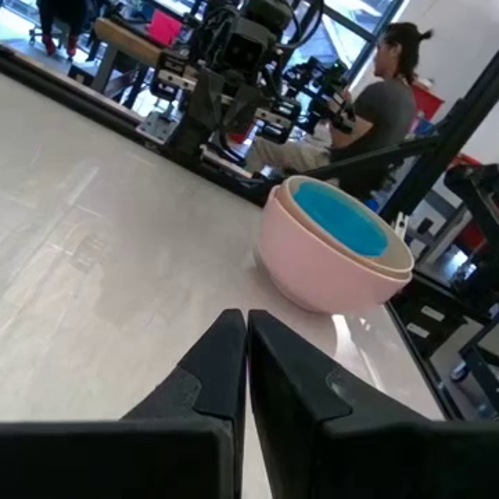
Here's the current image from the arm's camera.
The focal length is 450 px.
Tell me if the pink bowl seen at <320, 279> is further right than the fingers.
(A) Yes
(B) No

(A)

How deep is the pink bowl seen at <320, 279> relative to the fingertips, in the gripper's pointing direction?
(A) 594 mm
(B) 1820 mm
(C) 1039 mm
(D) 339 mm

(D)

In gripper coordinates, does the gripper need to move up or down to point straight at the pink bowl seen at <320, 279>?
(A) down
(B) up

(A)

